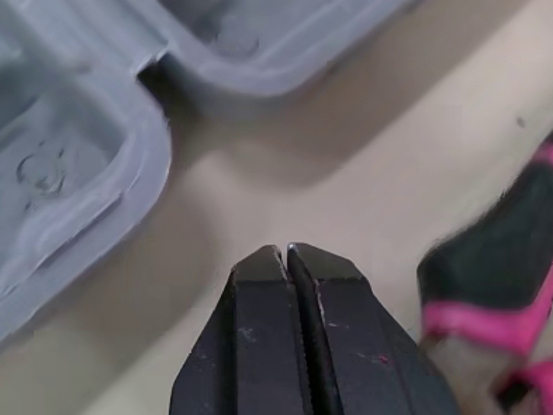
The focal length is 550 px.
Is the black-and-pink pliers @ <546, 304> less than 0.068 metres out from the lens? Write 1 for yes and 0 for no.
0
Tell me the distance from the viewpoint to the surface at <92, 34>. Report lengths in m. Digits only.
0.094
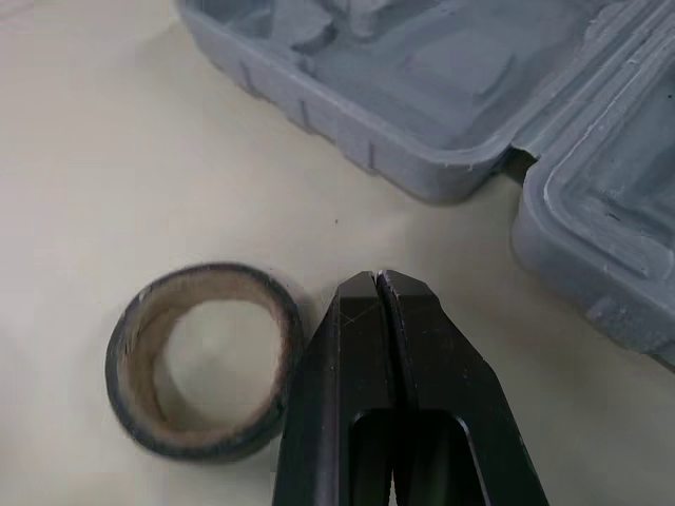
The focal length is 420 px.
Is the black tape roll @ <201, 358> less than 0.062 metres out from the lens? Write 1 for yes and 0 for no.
0
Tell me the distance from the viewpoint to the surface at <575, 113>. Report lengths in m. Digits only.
0.114
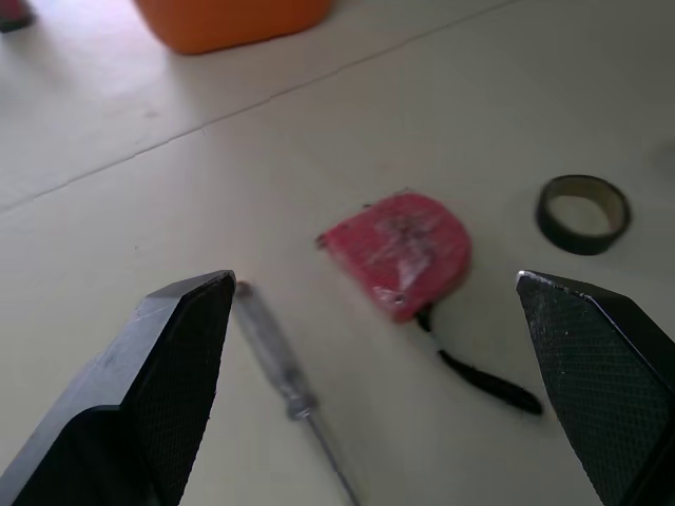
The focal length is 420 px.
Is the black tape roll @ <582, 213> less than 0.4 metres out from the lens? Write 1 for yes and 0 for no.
1
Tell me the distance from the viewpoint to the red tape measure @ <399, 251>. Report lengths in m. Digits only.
0.189
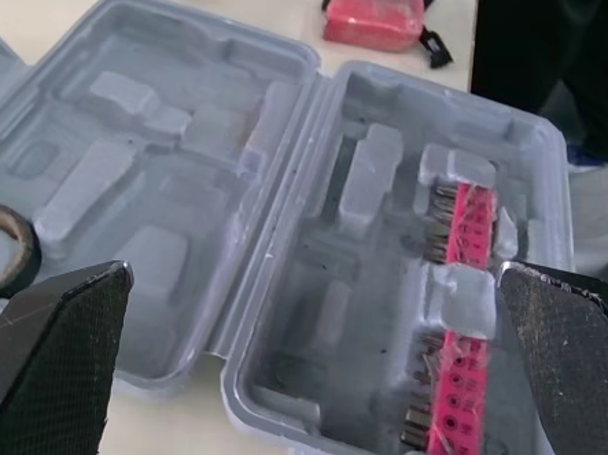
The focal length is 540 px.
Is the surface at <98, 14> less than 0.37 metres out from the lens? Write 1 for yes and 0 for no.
1
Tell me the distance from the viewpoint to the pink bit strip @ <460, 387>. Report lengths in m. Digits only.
0.187
